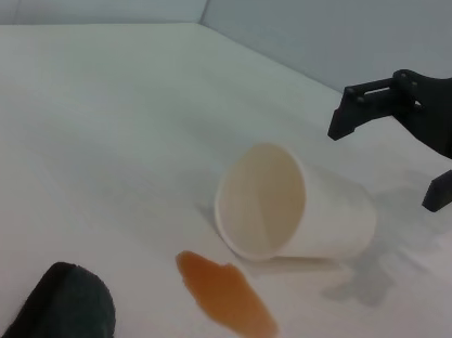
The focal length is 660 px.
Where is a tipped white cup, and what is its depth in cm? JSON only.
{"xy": [291, 206], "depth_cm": 39.9}
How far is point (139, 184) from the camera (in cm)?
44.0
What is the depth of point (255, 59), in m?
0.93
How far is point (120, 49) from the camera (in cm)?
72.0
